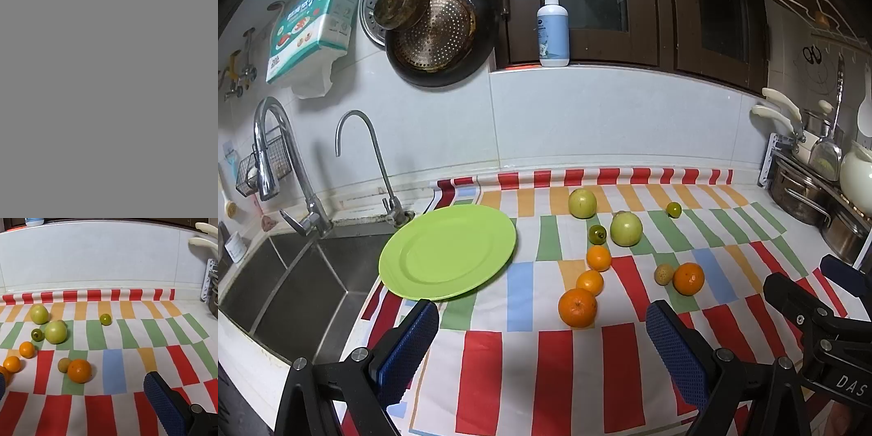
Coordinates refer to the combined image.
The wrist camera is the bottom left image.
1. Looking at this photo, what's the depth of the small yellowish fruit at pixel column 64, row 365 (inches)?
11.1 inches
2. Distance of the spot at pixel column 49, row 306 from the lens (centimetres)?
49.4 centimetres
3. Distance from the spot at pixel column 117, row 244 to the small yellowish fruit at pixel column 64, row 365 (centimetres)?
37.7 centimetres
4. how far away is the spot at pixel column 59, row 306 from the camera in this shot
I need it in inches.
19.7 inches
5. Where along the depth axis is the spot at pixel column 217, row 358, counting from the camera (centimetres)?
32.5 centimetres
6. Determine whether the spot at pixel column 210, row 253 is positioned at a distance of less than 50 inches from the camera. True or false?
true
